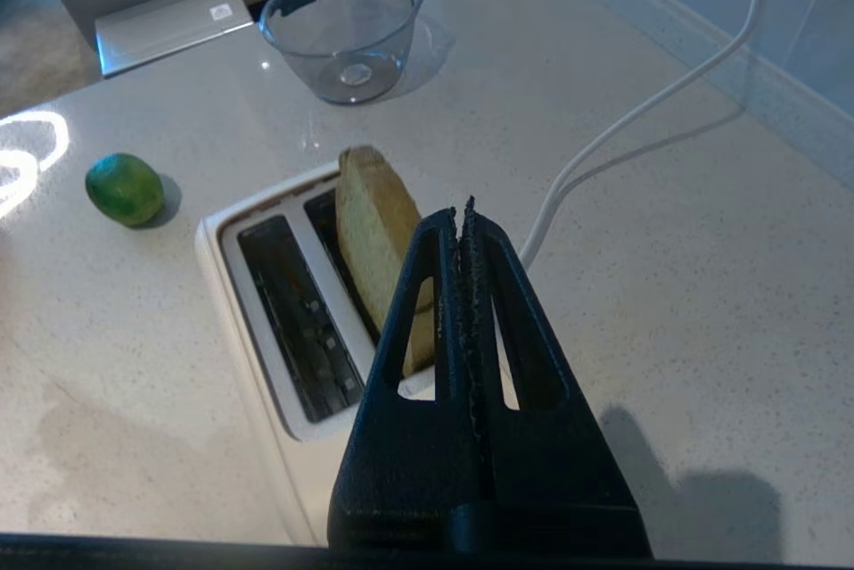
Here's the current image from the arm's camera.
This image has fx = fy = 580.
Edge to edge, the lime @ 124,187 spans 0.075 m.
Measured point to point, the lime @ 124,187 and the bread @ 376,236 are 0.375 m apart.
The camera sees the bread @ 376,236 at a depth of 0.251 m.
